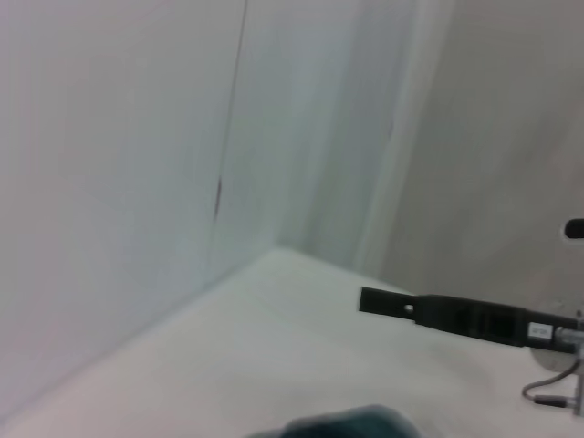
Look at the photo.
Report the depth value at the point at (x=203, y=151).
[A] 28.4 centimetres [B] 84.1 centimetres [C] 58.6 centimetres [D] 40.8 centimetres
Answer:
[C] 58.6 centimetres
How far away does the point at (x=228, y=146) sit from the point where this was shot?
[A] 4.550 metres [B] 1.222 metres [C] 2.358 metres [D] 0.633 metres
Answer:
[D] 0.633 metres
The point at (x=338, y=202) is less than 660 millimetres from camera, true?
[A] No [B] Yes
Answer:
[A] No
